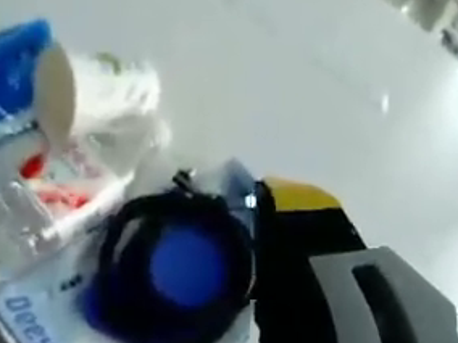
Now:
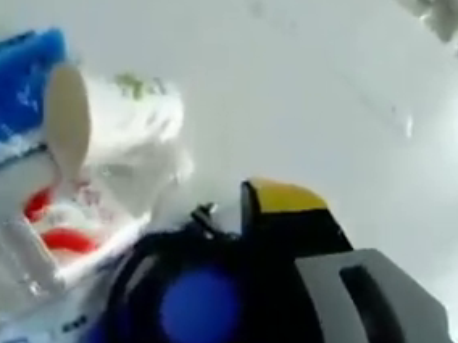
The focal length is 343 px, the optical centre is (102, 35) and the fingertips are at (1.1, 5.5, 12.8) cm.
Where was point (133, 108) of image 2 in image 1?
[113, 82]
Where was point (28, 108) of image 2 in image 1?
[19, 91]
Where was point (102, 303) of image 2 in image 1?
[94, 264]
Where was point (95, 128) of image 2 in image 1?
[80, 101]
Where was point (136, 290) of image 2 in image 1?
[124, 252]
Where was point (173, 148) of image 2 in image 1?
[152, 119]
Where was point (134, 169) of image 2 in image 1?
[117, 137]
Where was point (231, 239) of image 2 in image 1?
[211, 199]
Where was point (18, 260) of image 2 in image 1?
[16, 218]
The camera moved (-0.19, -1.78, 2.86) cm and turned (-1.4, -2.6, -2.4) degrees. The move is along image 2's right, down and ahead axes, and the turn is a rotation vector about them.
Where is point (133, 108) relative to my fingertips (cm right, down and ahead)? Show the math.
Same point in image 1: (113, 82)
Lens distortion: small
Without the rotation = (113, 82) rotated by (1.4, 2.6, 2.4) degrees = (127, 74)
Parallax in y = 74 − 108 = -34 px
Pixels from centre = 74 − 35 = 39 px
Depth = (focal length × move down − pixels from centre × move ahead) ÷ parallax = (343 × (-1.78) − 39 × 2.86) ÷ (-34) = (-610.54 − 111.54) ÷ (-34) = -722.08 ÷ (-34) = 21.2 cm
Right of the camera = (x − centre x) × depth ÷ focal length = (133 − 102) × 21.2 ÷ 343 = 1.9 cm
Down from the camera = (y − centre y) × depth ÷ focal length = (108 − 35) × 21.2 ÷ 343 = 4.5 cm
Offset = (right, down, depth) − fingertips = (1.9, 4.5, 21.2) − (1.1, 5.5, 12.8) = (0.8, -1.0, 8.4) cm
Between the fingers? no
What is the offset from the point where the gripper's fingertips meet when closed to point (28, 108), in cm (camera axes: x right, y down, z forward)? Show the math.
Same point in image 1: (19, 91)
Lens distortion: small
Without the rotation = (19, 91) rotated by (1.4, 2.6, 2.4) degrees = (34, 79)
Parallax in y = 79 − 108 = -29 px
Pixels from centre = 79 − 35 = 44 px
Depth = (focal length × move down − pixels from centre × move ahead) ÷ parallax = (343 × (-1.78) − 44 × 2.86) ÷ (-29) = (-610.54 − 125.84) ÷ (-29) = -736.38 ÷ (-29) = 25.4 cm
Right of the camera ≈ -5.7 cm
Down from the camera ≈ 5.6 cm
Offset = (right, down, depth) − fingertips = (-5.7, 5.6, 25.4) − (1.1, 5.5, 12.8) = (-6.8, 0.1, 12.6) cm
Between the fingers? no
